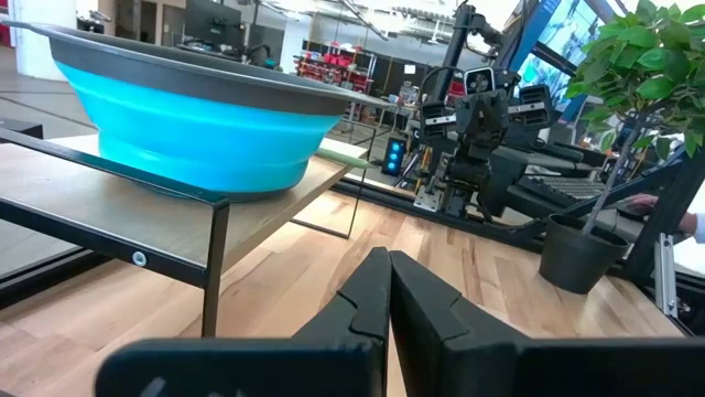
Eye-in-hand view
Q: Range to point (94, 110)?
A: 19 cm
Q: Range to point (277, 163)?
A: 23 cm
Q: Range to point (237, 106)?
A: 19 cm
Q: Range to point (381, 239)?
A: 58 cm
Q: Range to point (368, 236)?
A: 57 cm
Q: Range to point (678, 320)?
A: 55 cm
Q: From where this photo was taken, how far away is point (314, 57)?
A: 351 cm
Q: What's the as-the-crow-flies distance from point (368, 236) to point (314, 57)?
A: 331 cm
